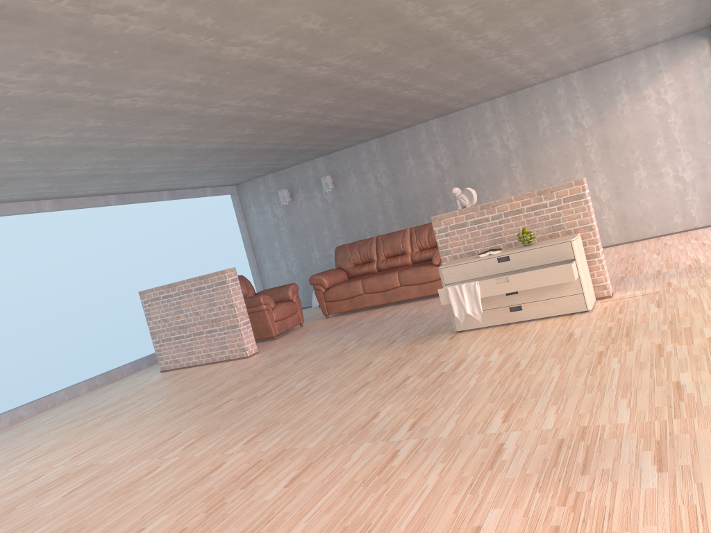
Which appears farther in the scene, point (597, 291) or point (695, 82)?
point (695, 82)

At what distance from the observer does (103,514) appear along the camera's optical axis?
10.6ft

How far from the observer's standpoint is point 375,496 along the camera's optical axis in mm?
2594

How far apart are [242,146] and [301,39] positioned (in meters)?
3.49

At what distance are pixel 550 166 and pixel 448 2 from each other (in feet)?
16.6

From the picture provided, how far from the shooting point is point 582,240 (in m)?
5.32

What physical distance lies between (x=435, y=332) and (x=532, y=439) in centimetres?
301

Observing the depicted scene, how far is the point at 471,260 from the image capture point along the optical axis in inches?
209

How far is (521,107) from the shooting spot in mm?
8861

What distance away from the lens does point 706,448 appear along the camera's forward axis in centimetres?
228

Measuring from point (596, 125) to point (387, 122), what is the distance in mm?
2881

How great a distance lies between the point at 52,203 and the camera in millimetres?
7838

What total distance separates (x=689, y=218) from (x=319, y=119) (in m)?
5.08

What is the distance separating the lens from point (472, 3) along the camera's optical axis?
4410 mm

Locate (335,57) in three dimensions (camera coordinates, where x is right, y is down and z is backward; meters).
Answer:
(-0.16, -1.65, -4.87)

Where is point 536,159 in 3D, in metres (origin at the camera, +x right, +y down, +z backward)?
(2.61, -1.54, -8.89)

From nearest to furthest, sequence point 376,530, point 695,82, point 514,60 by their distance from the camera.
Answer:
1. point 376,530
2. point 514,60
3. point 695,82

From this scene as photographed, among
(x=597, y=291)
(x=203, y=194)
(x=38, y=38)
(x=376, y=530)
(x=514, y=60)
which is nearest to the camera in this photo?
(x=376, y=530)

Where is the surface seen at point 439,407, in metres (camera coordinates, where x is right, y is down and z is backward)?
(0.49, 0.81, -3.56)

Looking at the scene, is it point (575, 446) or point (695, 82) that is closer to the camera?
point (575, 446)

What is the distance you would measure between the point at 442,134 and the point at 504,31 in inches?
159

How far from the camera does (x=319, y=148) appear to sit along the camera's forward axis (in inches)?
369

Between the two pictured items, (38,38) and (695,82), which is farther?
(695,82)
